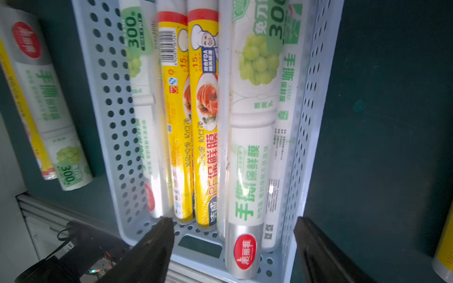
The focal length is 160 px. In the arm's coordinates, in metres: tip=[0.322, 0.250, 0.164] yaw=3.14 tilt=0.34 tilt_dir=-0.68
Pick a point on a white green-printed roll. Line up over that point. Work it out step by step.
White green-printed roll: pixel (249, 146)
Going straight down, the gripper lands at: (254, 176)
Error right in the picture ≈ -0.005 m
Error up in the picture ≈ 0.029 m
Picture right, in the arm's axes = (cos(yaw), sin(yaw)) = (cos(3.14), sin(3.14)) = (-1.000, 0.002)
Picture up, in the arm's axes = (-sin(yaw), cos(yaw)) = (-0.002, -1.000)
Move = error right × picture right + error up × picture up = -0.005 × (-1.000, 0.002) + 0.029 × (-0.002, -1.000) = (0.005, -0.029) m
Target = tip + move = (0.322, 0.250) + (0.005, -0.029) = (0.327, 0.221) m
Length of the move = √(0.005² + (-0.029)²) = 0.029 m
Lined up already (within 0.02 m)? 0.029 ≥ 0.02, so no
